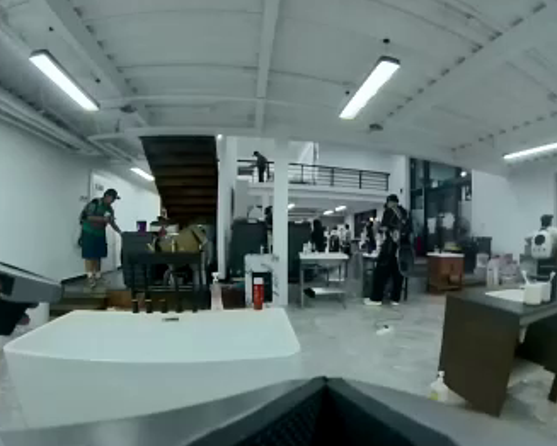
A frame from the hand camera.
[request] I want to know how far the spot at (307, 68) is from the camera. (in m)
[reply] approximately 2.69 meters
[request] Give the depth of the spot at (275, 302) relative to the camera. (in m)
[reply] approximately 3.46 meters
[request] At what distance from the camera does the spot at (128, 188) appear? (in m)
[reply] approximately 5.78 meters
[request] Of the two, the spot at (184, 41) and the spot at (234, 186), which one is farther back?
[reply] the spot at (234, 186)
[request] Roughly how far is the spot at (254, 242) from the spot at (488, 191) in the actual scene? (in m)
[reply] approximately 5.27 meters
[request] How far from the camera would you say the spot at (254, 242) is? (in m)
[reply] approximately 4.09 meters
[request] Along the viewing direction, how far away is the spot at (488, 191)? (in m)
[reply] approximately 4.68 meters
